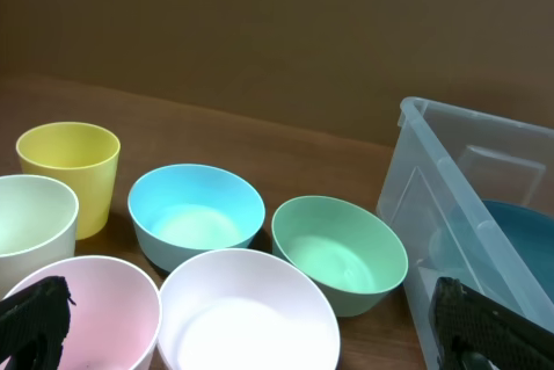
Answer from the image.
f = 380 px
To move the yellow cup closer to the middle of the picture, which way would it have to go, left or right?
Right
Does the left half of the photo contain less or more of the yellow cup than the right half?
More
